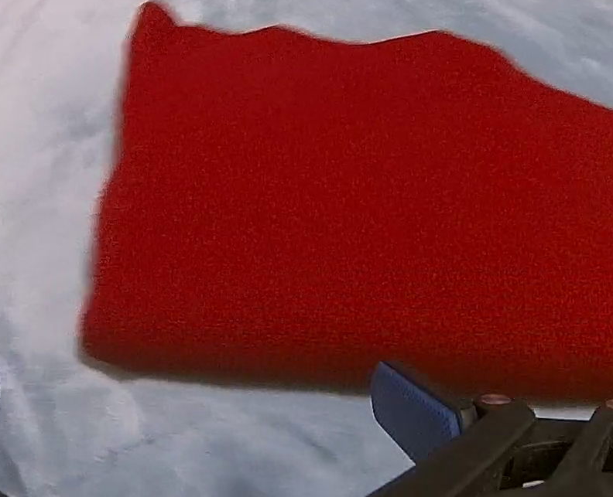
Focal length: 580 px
Give the 3D distance separating the red knit garment at [422, 209] and the spot at pixel [435, 345]. Use meters. Digits only.
0.092
Along the viewing direction, how far away is the spot at pixel [99, 360], in meters? Digits only.
0.265
Judge whether the spot at pixel [241, 239] lies more than 0.48 m away from the camera. Return a boolean.
false
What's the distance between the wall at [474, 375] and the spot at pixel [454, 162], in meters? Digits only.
not in frame
